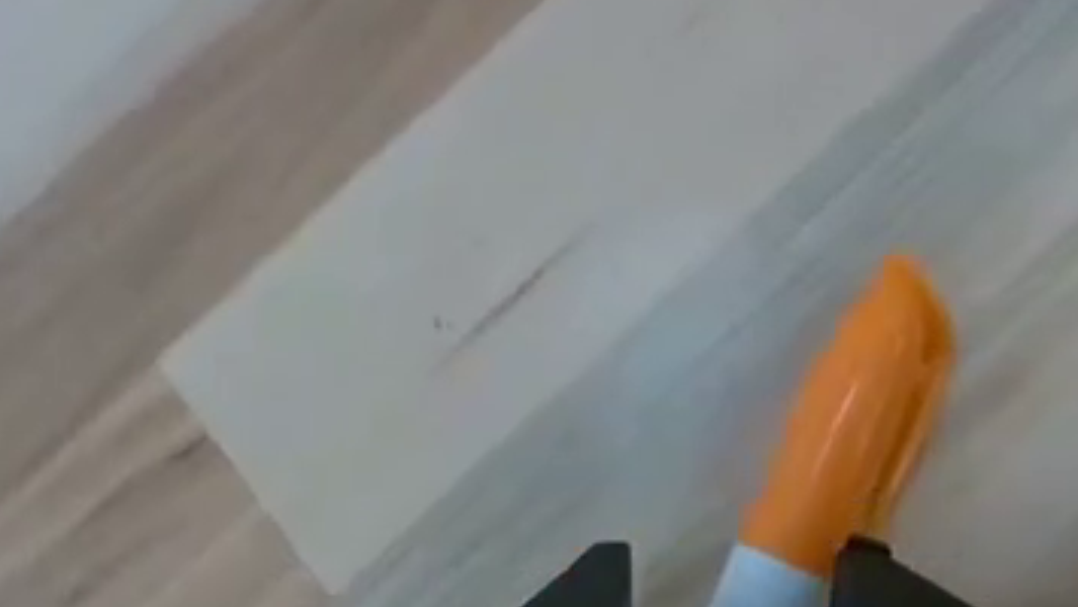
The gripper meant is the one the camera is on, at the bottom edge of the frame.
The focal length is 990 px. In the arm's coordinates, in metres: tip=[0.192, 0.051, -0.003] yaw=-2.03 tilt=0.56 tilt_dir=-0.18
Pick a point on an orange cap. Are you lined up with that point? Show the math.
Orange cap: at (863, 414)
Spot straight below the gripper: (742, 594)
Offset right in the image: about 0.014 m
Offset up in the image: about 0.021 m
Image right, in the arm's axes = (cos(yaw), sin(yaw)) = (cos(-2.03), sin(-2.03)) = (-0.443, -0.896)
Image up, in the arm's axes = (-sin(yaw), cos(yaw)) = (0.896, -0.443)
Move = offset right * image right + offset up * image up = 0.014 * (-0.443, -0.896) + 0.021 * (0.896, -0.443) = (0.013, -0.022) m
Target = tip + move = (0.192, 0.051) + (0.013, -0.022) = (0.205, 0.029) m
Distance to move = sqrt(0.013^2 + (-0.022)^2) = 0.026 m
Lined up (within 0.02 m)? 0.026 >= 0.02, so no
